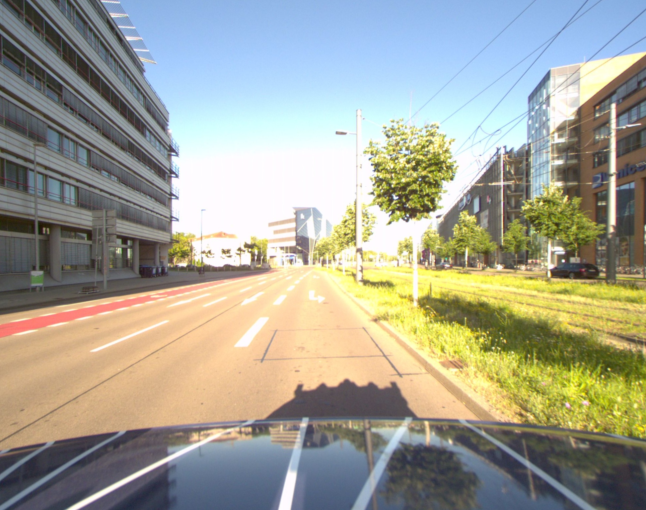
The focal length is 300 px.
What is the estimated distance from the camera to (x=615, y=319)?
958 cm

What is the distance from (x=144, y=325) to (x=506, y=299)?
14651mm

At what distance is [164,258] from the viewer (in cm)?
4332

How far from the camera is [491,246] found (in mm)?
52488

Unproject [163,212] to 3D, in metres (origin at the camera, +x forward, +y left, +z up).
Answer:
(37.66, 20.33, 5.38)

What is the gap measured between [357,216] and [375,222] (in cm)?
136

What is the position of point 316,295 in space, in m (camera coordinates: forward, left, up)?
(14.98, 0.40, -2.01)

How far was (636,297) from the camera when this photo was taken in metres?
13.9

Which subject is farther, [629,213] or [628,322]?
[629,213]

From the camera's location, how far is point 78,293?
1648 cm

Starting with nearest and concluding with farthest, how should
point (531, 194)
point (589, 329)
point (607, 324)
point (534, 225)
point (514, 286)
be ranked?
point (589, 329) → point (607, 324) → point (514, 286) → point (534, 225) → point (531, 194)

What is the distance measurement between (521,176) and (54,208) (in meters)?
69.2

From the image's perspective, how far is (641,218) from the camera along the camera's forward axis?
35427 millimetres

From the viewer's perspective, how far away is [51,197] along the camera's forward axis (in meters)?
19.6

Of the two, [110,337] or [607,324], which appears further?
[607,324]

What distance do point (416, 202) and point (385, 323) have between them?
338 cm

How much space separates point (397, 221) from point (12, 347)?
993 centimetres

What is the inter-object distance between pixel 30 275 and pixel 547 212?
32.9 meters

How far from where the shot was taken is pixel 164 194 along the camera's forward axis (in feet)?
126

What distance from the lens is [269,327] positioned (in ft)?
26.1

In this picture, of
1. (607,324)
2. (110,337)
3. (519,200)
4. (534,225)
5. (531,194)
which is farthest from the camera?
(519,200)

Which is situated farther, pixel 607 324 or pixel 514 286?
pixel 514 286

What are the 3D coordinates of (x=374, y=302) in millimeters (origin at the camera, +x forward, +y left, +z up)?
(11203, -1827, -1731)
